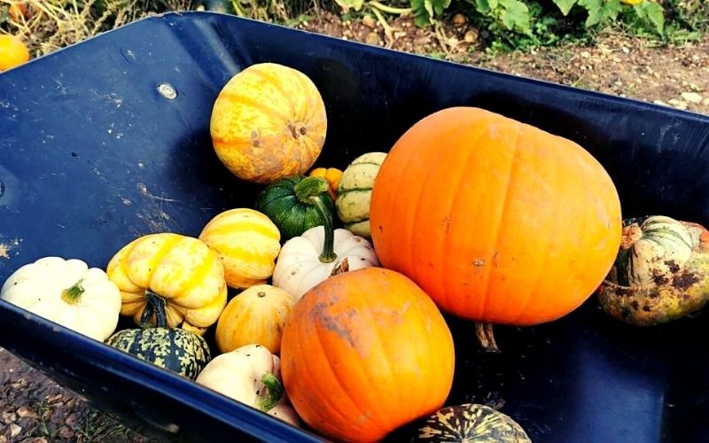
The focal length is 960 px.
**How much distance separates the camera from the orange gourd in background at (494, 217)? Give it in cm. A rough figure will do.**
About 85cm

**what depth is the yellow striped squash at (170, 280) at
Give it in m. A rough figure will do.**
About 0.94m

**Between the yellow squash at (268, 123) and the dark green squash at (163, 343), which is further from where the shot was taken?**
The yellow squash

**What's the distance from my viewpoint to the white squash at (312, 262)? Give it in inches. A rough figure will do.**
About 40in

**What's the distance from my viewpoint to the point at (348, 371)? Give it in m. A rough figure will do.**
About 0.80m

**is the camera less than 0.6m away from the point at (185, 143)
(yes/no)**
No

